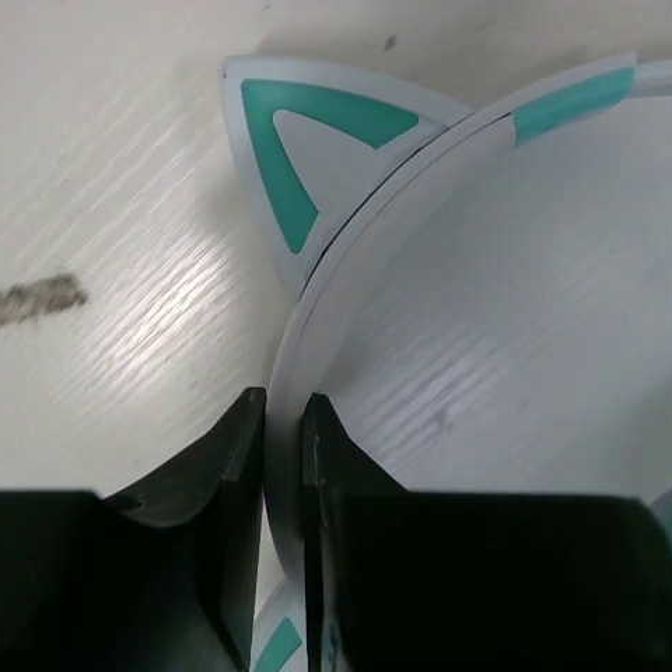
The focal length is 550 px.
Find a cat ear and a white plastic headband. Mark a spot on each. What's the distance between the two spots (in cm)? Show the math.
Cat ear: at (321, 132), depth ≈ 12.3 cm
White plastic headband: at (581, 91), depth ≈ 10.4 cm
Difference in the image plane ≈ 5.0 cm
Depth difference = 12.3 - 10.4 = 1.9 cm
Total distance = √(difference in the image plane² + depth difference²) = √(5.0² + 1.9²) = 5.3 cm
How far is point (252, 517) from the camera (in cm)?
11.2
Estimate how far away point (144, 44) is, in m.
0.13
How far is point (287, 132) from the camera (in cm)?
12.4
